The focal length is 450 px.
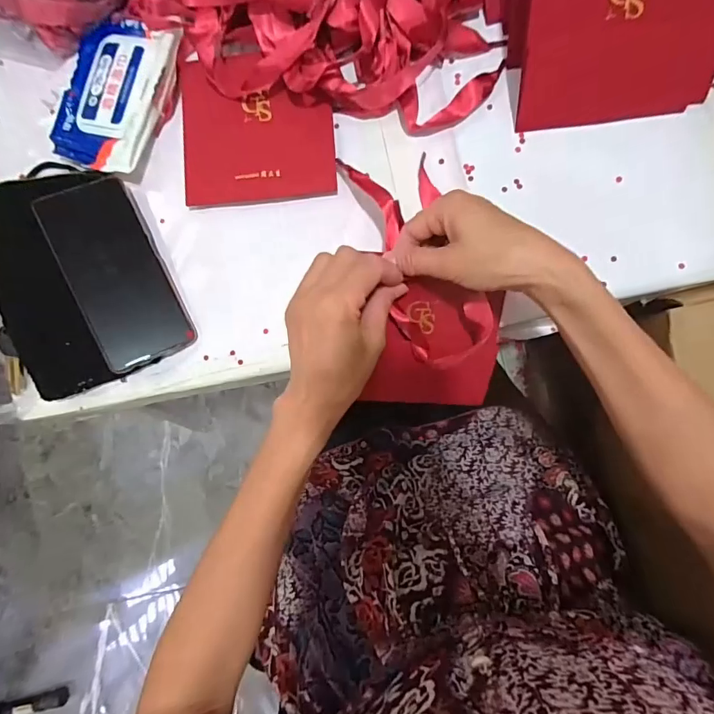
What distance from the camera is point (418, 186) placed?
0.398m

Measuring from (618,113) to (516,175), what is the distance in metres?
0.099

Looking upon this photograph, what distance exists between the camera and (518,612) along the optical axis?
14.62 inches

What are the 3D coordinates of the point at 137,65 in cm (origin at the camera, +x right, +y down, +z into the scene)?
(-20.1, -26.7, 40.8)

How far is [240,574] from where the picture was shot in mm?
300

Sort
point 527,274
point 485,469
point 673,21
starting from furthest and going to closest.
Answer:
point 485,469, point 673,21, point 527,274

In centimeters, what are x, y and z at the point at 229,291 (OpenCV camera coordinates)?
(-11.8, -6.1, 41.2)

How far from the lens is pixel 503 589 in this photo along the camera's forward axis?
0.381 meters

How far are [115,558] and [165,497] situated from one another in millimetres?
223

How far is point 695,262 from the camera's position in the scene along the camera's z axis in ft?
1.230

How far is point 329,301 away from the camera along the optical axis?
0.293m

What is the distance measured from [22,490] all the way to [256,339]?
1.346 metres

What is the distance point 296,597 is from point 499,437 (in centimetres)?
28.2

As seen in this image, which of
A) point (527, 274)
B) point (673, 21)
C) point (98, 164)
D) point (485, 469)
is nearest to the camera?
point (527, 274)

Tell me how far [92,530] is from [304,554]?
1069 mm

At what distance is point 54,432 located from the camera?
1285mm

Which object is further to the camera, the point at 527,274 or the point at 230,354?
the point at 230,354

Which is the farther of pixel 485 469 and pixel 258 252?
pixel 485 469

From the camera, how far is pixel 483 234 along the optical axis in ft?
0.968

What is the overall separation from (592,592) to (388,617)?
0.189m

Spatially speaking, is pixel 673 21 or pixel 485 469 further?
pixel 485 469

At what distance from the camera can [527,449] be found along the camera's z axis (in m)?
0.509

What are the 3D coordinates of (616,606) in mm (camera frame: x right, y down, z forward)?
(238, 229, 408)
